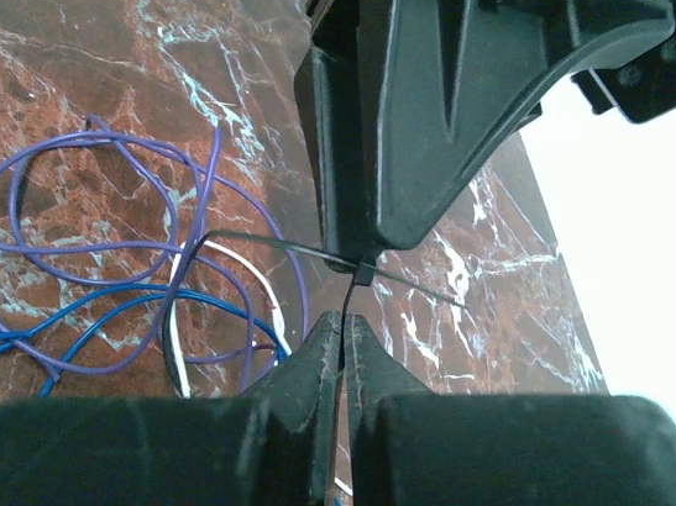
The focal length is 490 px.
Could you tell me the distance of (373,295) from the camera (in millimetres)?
278

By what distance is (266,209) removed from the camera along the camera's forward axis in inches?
9.47

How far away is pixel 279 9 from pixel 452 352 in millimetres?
253

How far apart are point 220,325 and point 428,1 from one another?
137mm

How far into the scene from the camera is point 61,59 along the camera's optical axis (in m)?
0.189

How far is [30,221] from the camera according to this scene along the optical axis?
15.8cm

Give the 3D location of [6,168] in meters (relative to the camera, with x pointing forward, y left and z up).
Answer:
(0.159, 0.108, 0.028)

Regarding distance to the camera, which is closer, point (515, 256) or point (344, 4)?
point (344, 4)

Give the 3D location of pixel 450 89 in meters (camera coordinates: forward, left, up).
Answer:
(0.132, -0.031, 0.045)

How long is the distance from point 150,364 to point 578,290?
0.562 meters

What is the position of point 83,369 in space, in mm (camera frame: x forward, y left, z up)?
(138, 72, -33)

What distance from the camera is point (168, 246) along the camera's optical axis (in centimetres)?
19.1

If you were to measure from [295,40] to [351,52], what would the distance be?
0.630 ft

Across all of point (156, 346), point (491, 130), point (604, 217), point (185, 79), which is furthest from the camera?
point (604, 217)

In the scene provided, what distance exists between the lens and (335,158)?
13.5 centimetres

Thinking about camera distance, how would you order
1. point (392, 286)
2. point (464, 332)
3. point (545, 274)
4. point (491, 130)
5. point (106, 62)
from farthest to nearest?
point (545, 274), point (464, 332), point (392, 286), point (106, 62), point (491, 130)

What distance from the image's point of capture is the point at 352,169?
0.441 ft

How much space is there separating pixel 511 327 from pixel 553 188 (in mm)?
322

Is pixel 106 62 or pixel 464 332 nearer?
pixel 106 62

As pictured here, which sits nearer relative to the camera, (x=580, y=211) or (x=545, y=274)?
(x=545, y=274)

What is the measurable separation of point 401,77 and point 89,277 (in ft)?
0.395

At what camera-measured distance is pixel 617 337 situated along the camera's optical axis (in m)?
0.564

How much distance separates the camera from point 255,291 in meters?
0.215
